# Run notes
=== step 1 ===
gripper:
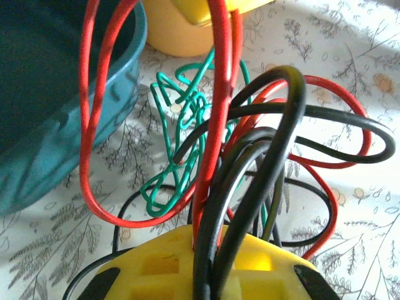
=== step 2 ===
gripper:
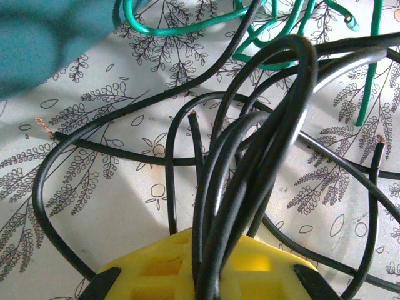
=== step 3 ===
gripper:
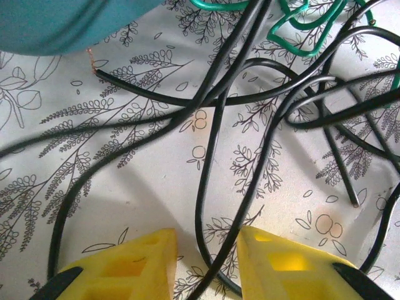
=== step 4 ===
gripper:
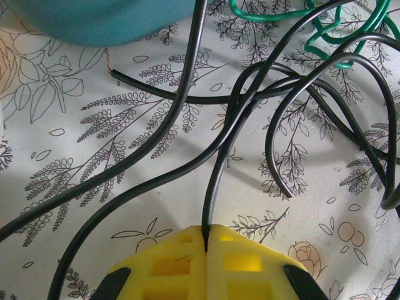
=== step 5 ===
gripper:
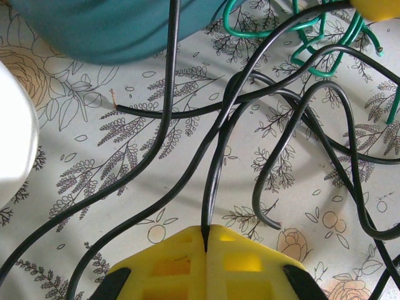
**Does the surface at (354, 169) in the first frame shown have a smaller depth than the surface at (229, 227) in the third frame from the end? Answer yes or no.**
No

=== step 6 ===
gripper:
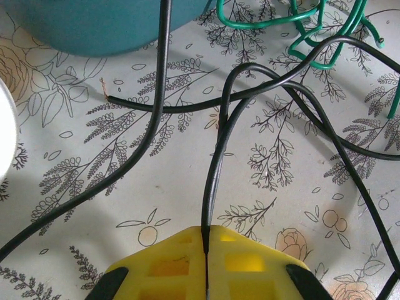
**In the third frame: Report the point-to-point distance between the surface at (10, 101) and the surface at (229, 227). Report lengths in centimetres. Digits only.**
10

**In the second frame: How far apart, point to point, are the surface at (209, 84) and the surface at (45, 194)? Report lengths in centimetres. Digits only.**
8

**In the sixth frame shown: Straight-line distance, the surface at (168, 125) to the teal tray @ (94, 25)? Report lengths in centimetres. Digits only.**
5

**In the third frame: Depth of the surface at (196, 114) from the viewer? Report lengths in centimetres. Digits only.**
11

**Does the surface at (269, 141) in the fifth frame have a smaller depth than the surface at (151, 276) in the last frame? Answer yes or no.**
No

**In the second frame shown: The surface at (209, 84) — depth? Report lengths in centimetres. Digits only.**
11

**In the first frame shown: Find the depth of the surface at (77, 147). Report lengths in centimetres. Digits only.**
13

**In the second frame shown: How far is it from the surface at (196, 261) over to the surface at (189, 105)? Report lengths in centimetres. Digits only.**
6

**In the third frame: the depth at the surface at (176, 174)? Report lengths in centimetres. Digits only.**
10

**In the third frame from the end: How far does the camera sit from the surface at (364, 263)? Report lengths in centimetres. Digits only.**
11

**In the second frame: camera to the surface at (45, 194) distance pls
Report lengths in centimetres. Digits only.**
9

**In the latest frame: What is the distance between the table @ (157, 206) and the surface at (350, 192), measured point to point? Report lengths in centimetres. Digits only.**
10

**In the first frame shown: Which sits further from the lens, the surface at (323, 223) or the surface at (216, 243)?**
surface at (323, 223)

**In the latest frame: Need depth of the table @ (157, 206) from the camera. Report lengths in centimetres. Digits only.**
11

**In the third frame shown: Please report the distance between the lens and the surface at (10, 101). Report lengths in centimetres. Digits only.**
10

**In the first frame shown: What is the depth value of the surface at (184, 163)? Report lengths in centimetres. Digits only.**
16

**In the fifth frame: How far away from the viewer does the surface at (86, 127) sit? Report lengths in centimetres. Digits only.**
12

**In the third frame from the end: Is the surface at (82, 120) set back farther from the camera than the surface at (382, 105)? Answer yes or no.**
No

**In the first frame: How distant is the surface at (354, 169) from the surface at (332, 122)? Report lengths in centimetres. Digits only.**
4

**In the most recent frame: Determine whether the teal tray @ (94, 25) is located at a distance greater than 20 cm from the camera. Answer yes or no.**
No

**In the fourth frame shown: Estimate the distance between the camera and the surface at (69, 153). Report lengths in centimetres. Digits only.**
10

